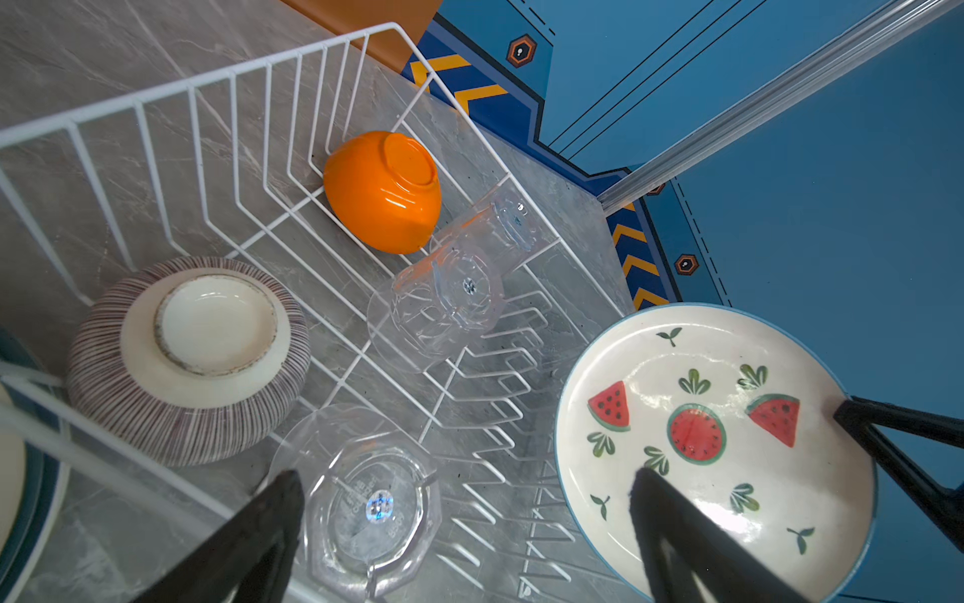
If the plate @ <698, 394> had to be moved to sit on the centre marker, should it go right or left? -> Left.
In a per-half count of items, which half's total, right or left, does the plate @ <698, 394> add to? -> Right.
